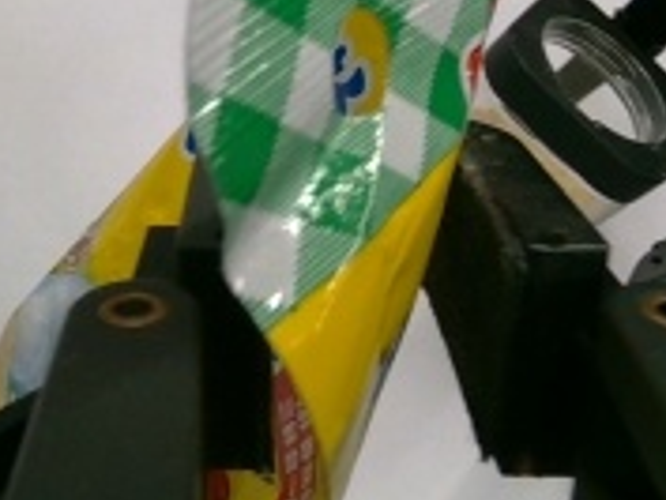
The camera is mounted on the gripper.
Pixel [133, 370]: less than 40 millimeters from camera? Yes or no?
No
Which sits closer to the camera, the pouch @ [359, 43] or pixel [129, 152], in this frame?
It looks like the pouch @ [359, 43] is nearer.
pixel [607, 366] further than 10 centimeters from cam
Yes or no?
No
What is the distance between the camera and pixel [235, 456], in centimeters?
Close to 8.4 centimeters.
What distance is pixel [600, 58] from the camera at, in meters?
Approximately 0.317 meters.
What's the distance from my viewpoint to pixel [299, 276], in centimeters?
Approximately 7.9 centimeters.
